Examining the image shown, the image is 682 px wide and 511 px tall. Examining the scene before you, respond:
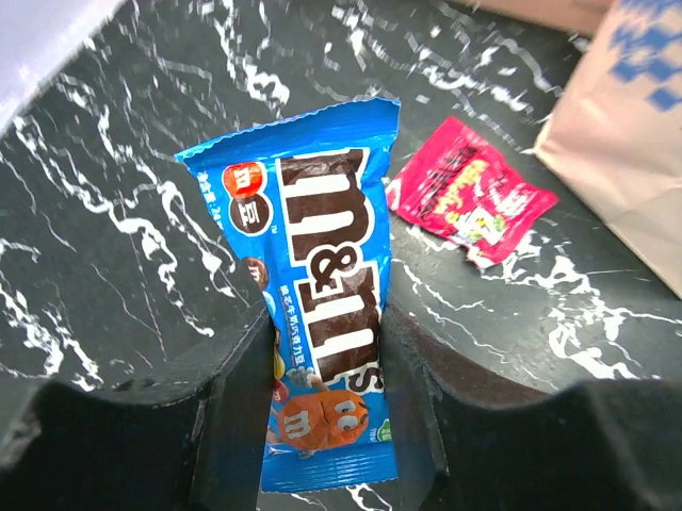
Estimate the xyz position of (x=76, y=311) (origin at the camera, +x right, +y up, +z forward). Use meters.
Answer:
(-0.232, -0.048, 0.374)

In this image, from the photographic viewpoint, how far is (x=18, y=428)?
0.03 meters

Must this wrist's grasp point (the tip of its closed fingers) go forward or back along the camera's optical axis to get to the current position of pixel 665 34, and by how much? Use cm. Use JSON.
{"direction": "forward", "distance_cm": 3.5}

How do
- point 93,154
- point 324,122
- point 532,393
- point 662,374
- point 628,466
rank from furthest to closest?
point 93,154
point 662,374
point 324,122
point 532,393
point 628,466

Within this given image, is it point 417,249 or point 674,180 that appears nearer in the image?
point 674,180

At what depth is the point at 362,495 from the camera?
31.6cm

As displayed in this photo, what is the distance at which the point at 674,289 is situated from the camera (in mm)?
290

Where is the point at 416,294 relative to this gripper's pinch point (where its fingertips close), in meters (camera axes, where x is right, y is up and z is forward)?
(0.066, -0.009, 0.176)

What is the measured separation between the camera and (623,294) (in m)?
0.30

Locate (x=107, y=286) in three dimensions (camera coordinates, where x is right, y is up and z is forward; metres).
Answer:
(-0.202, -0.026, 0.372)

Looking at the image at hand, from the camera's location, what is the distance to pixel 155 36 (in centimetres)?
39.1

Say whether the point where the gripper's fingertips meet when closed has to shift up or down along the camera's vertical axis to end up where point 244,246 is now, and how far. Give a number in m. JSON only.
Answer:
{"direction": "up", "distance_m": 0.022}

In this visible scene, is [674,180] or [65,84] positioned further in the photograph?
[65,84]

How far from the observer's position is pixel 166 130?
37.8 centimetres

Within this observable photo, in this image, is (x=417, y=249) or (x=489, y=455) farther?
(x=417, y=249)

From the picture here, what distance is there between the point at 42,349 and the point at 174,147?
8.67 inches

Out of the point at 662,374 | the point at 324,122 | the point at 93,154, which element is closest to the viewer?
the point at 324,122

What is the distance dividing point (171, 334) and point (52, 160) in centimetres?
20.9

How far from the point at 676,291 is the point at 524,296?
10.0 centimetres

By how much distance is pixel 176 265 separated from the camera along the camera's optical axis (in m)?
0.36

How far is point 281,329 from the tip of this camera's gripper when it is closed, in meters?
0.03

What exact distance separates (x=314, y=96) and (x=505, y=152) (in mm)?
163

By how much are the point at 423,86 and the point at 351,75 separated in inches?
2.43

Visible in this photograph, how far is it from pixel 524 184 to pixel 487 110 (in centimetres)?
6.8

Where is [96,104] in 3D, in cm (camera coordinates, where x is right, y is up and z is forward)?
(-22.5, 14.6, 39.4)

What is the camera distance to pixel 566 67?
32.3 centimetres

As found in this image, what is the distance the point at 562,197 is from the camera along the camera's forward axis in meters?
0.31
